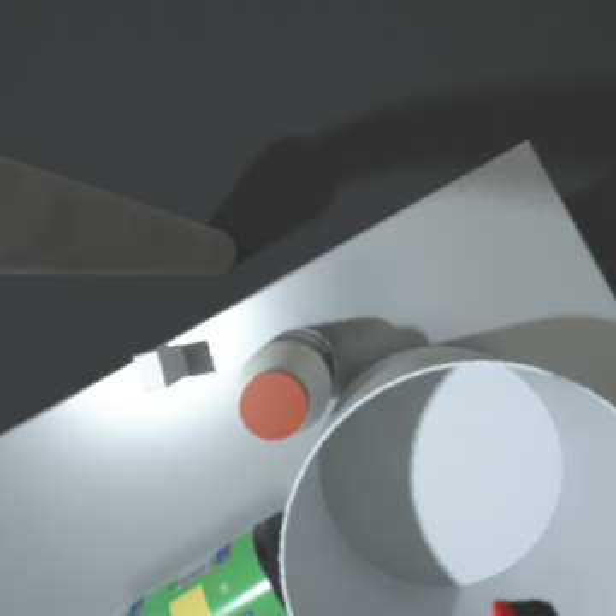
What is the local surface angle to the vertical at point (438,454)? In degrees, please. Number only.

90

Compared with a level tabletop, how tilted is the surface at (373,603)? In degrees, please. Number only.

86

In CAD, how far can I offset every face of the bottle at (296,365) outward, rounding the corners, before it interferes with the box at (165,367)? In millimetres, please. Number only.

49

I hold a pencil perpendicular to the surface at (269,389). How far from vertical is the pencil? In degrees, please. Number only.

0

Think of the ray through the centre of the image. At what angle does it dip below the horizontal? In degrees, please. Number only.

85

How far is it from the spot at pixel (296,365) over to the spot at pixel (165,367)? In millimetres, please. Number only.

110

